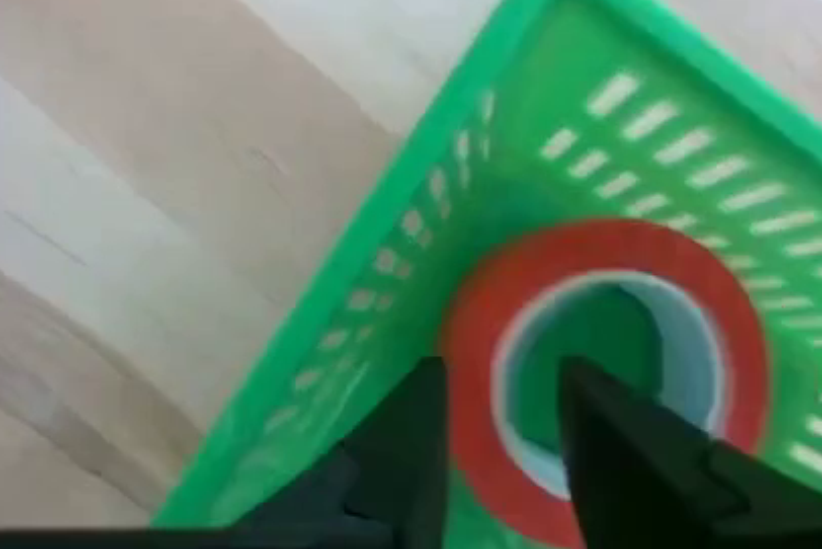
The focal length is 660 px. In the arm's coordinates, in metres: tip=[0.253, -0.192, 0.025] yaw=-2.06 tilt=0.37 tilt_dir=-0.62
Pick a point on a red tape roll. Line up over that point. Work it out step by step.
Red tape roll: at (576, 250)
Going straight down, the gripper lands at: (512, 386)
Offset right in the picture ≈ 0.012 m
Offset up in the picture ≈ 0.024 m
Picture right, in the arm's axes = (cos(yaw), sin(yaw)) = (cos(-2.06), sin(-2.06)) = (-0.470, -0.883)
Picture up, in the arm's axes = (-sin(yaw), cos(yaw)) = (0.883, -0.470)
Move = offset right × picture right + offset up × picture up = 0.012 × (-0.470, -0.883) + 0.024 × (0.883, -0.470) = (0.016, -0.022) m
Target = tip + move = (0.253, -0.192) + (0.016, -0.022) = (0.269, -0.214) m
Length of the move = √(0.016² + (-0.022)²) = 0.027 m
Lined up before the move (within 0.02 m)? 0.027 ≥ 0.02, so no
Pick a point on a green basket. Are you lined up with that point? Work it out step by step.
Green basket: at (594, 118)
Going straight down, the gripper lands at: (512, 386)
Offset right in the picture ≈ 0.014 m
Offset up in the picture ≈ 0.047 m
Picture right, in the arm's axes = (cos(yaw), sin(yaw)) = (cos(-2.06), sin(-2.06)) = (-0.470, -0.883)
Picture up, in the arm's axes = (-sin(yaw), cos(yaw)) = (0.883, -0.470)
Move = offset right × picture right + offset up × picture up = 0.014 × (-0.470, -0.883) + 0.047 × (0.883, -0.470) = (0.035, -0.034) m
Target = tip + move = (0.253, -0.192) + (0.035, -0.034) = (0.288, -0.226) m
Length of the move = √(0.035² + (-0.034)²) = 0.049 m
Lined up (within 0.02 m)? 0.049 ≥ 0.02, so no
